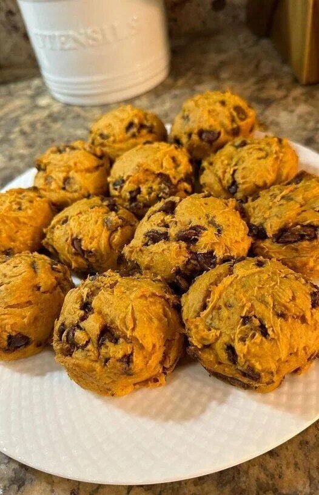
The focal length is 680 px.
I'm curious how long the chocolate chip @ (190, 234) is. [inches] 0.5
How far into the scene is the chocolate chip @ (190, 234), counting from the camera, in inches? 10.8
